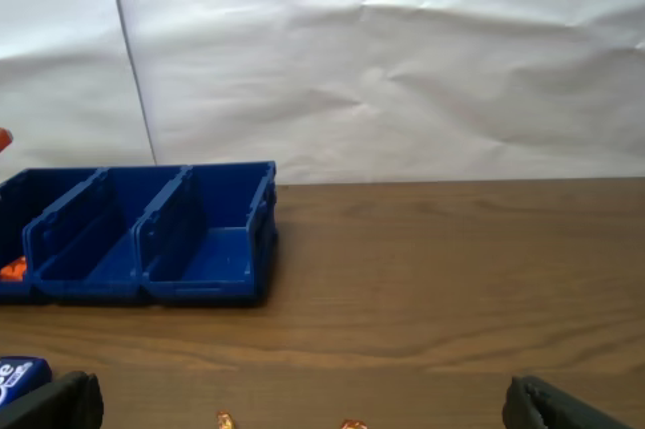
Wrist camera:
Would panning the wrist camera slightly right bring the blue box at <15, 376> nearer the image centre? No
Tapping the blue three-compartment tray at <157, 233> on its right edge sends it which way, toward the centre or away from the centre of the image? Away from the centre
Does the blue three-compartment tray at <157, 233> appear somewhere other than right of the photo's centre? Yes
